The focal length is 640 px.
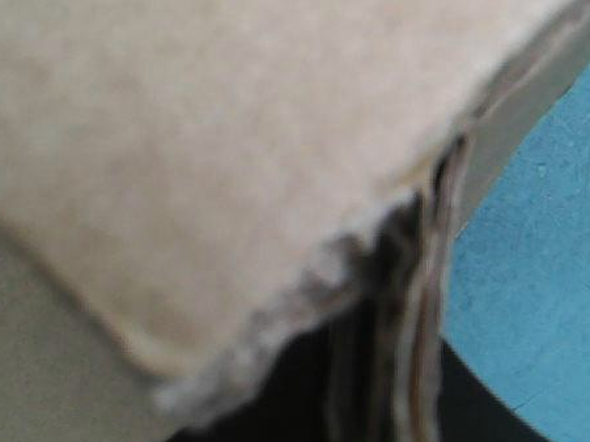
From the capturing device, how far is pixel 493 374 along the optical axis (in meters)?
0.232

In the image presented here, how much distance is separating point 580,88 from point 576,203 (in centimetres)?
4.8

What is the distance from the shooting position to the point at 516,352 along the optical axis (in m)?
0.233

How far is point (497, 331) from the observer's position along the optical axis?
23.5cm

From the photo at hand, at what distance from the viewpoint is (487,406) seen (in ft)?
0.258

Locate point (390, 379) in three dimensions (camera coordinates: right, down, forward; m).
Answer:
(0.013, 0.021, 0.087)

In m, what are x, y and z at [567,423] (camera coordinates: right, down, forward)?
(0.094, 0.070, 0.228)

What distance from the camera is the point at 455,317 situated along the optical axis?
9.32 inches

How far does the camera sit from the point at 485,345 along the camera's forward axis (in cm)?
23.4

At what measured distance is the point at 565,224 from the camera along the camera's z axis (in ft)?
0.788

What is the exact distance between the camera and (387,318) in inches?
4.05

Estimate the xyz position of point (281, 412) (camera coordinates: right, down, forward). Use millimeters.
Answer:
(-1, 22, 80)

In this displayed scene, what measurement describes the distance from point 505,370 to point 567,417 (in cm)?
2.5

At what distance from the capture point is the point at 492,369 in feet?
0.763
